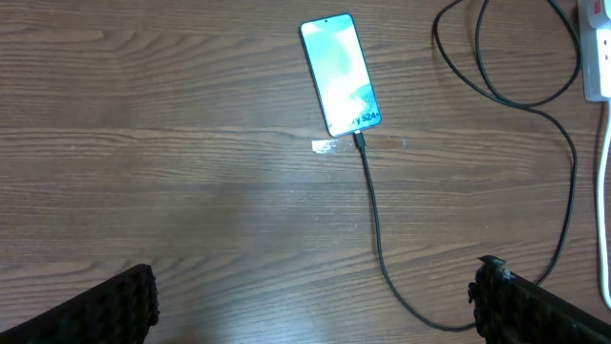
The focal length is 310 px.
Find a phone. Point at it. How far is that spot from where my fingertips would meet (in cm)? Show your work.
Where the fingertips would meet: at (303, 282), depth ≈ 9.5 cm
Phone: at (331, 44), depth ≈ 41.4 cm
Ahead = object depth − fingertip depth = 41.4 − 9.5 = 31.9 cm
Right of the fingertips ≈ 3.5 cm
Down from the fingertips ≈ -20.5 cm
Straight-line distance = √(ahead² + right² + down²) = √(31.9² + 3.5² + (-20.5)²) = 38.1 cm
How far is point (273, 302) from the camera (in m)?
0.402
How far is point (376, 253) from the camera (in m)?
0.423
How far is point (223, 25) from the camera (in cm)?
40.3
